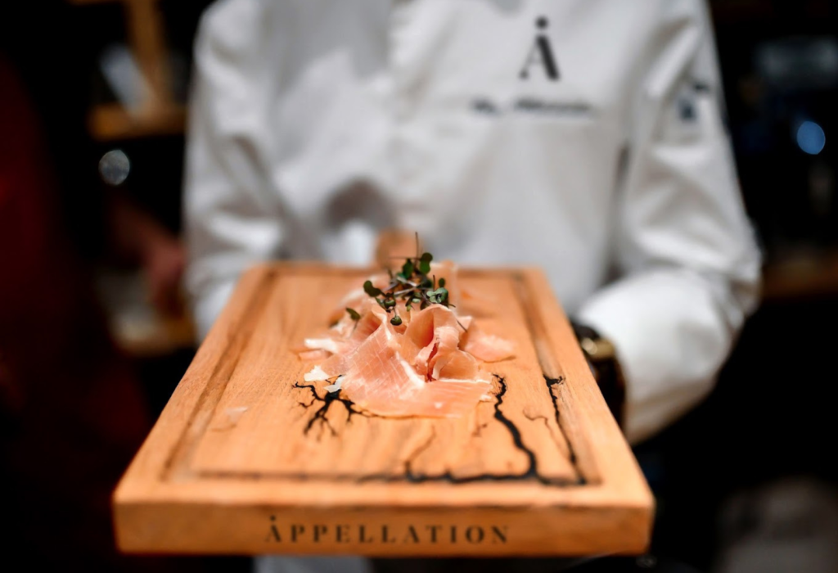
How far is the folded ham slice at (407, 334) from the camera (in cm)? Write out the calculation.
Opposite edges: (300, 352), (514, 352)
Actual size: about 18.4 cm
Size in the image = 514 - 300 = 214 px
Focal length: about 700 px
Depth = focal length * actual size / size in the image = 700 * 18.4 / 214 = 60.2 cm
